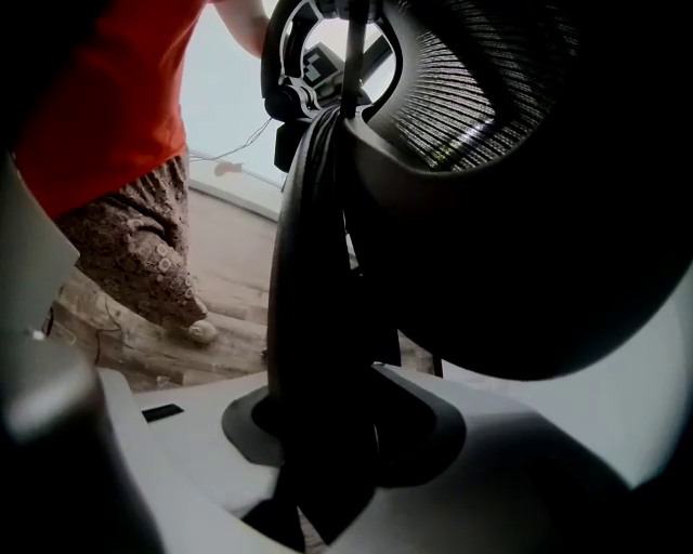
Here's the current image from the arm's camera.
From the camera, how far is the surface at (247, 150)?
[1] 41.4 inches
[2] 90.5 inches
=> 1
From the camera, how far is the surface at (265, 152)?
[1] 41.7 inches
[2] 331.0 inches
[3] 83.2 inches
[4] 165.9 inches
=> 1
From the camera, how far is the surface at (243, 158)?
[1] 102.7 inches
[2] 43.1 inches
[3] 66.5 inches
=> 2
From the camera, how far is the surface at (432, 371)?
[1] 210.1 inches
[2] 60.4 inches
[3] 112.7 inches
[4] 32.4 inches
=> 2
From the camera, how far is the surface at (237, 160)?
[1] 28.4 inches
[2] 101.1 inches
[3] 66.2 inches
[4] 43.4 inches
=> 4
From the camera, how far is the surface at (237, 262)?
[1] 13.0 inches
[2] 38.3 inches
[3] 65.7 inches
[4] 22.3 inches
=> 2
